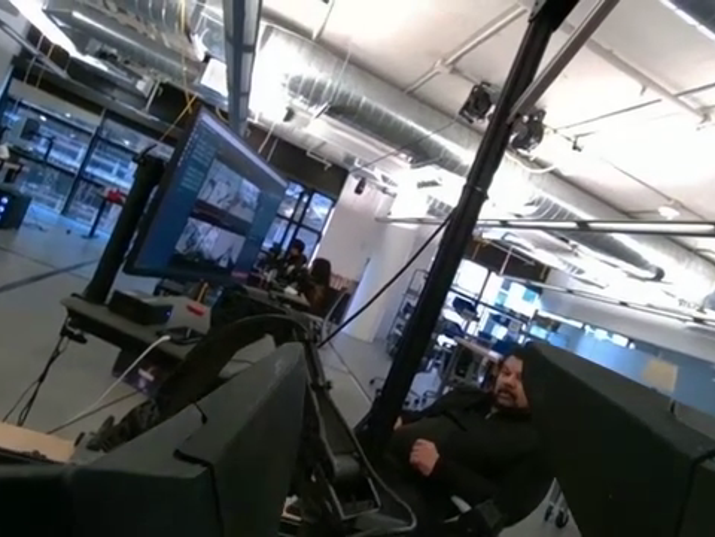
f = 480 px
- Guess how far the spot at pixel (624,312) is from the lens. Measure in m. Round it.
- 5.78 m
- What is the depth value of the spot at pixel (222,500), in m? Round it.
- 0.06 m
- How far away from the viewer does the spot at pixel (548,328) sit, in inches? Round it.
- 229 in
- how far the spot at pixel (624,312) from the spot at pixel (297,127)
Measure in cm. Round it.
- 452 cm
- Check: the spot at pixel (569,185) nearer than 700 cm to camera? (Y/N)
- Y
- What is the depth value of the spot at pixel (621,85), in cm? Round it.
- 329 cm
